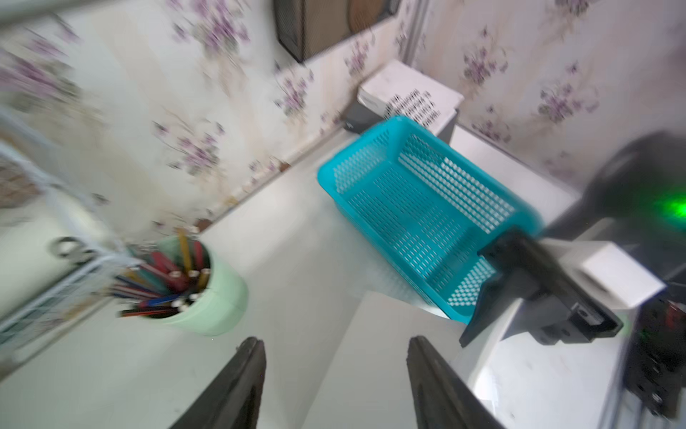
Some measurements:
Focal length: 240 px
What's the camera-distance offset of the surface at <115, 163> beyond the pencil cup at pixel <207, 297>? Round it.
6 centimetres
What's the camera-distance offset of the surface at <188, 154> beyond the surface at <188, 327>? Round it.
12 centimetres
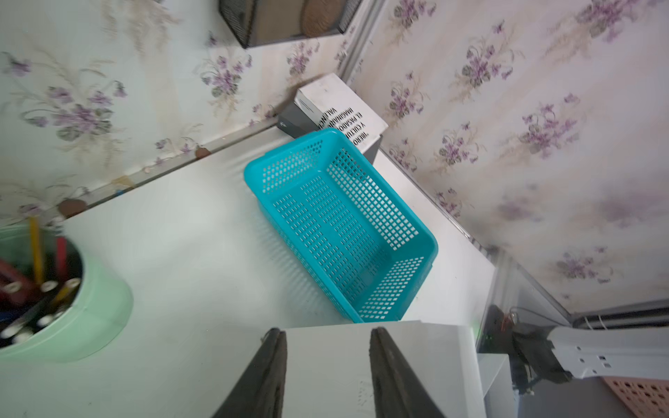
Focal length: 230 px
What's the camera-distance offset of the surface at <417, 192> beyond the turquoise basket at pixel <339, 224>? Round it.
17 centimetres
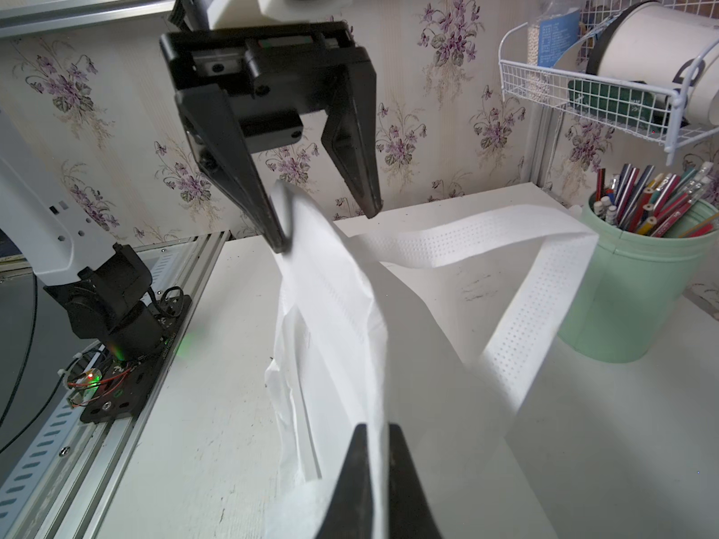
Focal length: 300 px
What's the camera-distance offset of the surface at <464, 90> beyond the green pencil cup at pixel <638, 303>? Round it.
31 centimetres
